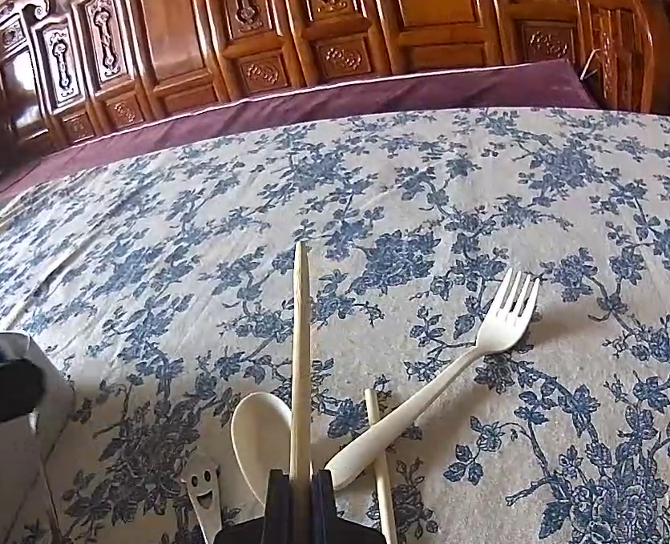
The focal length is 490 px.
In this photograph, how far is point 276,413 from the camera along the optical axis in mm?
223

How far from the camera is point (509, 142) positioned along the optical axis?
0.444 meters

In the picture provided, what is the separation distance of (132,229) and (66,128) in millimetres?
1337

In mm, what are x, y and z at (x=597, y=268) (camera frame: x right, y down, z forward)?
(165, -8, 280)

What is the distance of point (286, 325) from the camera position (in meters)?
0.298

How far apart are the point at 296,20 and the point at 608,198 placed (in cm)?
102.9

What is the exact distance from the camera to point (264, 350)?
0.286m

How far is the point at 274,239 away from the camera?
38.5 cm

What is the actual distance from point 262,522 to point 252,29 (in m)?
1.312

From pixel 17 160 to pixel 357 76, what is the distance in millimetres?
1367

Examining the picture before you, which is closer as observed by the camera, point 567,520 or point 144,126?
point 567,520

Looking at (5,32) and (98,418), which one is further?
(5,32)

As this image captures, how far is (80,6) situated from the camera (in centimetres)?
128.5

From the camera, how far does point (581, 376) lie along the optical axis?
0.221 meters

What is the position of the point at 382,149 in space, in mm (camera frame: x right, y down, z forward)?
(48, -123, 480)

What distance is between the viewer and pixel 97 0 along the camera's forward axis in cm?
125.9

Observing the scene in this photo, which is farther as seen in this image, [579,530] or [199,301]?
[199,301]
